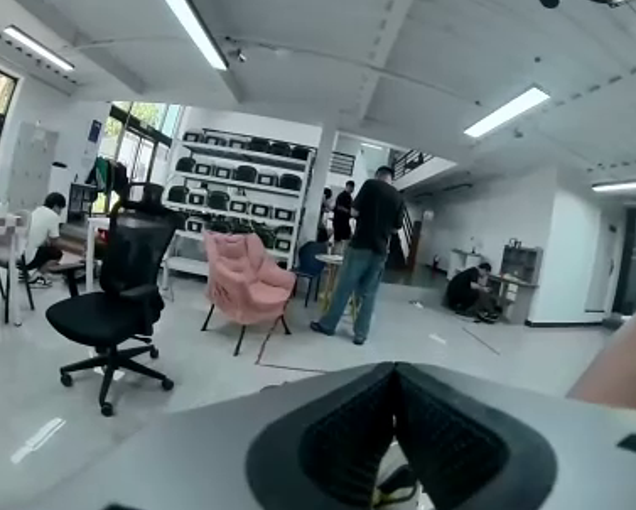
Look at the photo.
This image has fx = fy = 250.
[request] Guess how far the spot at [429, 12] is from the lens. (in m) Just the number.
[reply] 1.37
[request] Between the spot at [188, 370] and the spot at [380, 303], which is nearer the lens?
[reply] spot at [188, 370]
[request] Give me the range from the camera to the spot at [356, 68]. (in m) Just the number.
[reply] 2.26
